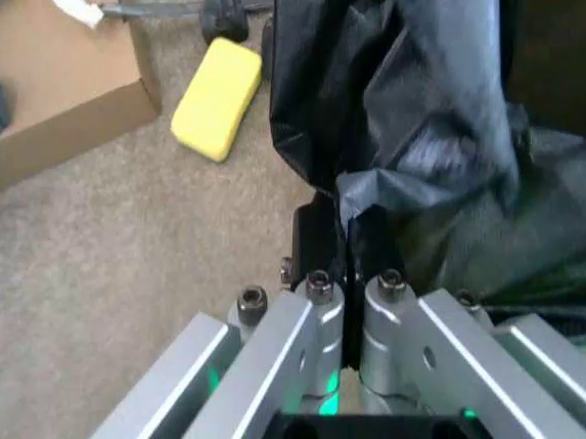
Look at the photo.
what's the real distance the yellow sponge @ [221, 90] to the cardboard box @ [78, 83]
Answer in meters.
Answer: 0.153
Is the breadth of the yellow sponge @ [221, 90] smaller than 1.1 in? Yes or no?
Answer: no
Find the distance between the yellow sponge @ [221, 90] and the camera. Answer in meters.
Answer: 0.393
